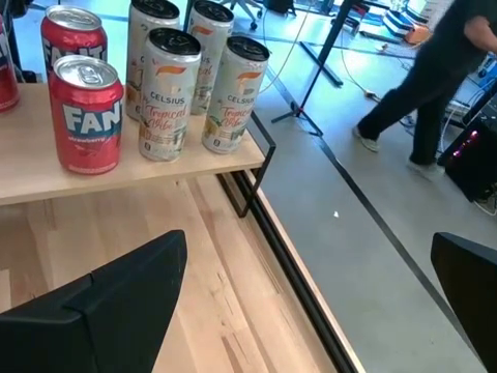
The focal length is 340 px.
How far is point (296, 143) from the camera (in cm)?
234.8
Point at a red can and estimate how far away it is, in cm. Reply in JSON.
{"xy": [74, 34], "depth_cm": 36.1}
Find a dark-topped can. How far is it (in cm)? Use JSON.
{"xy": [172, 55], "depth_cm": 33.6}
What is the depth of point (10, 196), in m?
0.34
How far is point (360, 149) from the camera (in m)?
2.60
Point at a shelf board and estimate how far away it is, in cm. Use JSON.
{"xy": [6, 171], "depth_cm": 35.3}
